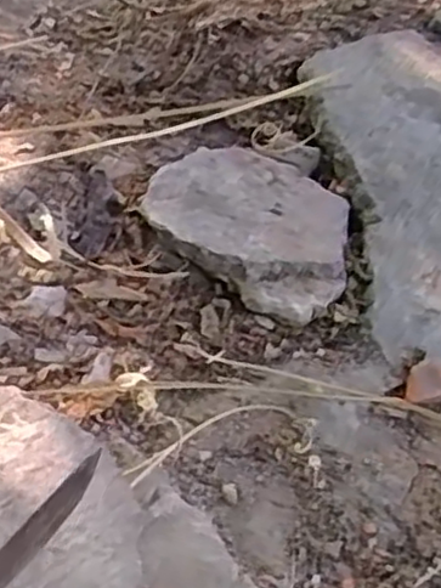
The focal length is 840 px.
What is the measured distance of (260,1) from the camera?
3.657ft

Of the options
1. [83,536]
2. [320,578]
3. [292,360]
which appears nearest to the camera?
[83,536]

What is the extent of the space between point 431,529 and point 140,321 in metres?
0.291

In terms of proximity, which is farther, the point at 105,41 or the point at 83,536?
the point at 105,41

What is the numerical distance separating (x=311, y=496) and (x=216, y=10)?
67.1cm

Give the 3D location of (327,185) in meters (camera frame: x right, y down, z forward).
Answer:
(0.113, -0.116, 0.902)

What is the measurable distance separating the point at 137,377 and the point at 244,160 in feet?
1.029

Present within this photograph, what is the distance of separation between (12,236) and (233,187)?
225 millimetres

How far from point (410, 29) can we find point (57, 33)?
45.7 cm

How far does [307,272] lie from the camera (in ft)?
2.532

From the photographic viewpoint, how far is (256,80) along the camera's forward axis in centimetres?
100.1

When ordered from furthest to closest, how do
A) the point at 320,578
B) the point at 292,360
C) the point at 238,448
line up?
the point at 292,360, the point at 238,448, the point at 320,578

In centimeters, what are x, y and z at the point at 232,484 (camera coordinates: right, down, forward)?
(0.9, 14.5, 64.2)

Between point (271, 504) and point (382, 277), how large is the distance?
265 millimetres

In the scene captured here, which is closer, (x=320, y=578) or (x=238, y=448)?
(x=320, y=578)

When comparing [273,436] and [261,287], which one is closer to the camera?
[273,436]

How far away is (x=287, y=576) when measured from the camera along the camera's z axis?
1.955 feet

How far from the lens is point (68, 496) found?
0.469 metres

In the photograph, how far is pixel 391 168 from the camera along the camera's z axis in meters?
0.889

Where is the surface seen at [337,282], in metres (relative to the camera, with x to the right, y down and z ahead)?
(0.107, -0.011, 0.781)

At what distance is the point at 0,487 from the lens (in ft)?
1.787

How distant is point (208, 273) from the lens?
0.769 meters

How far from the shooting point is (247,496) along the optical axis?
637 millimetres
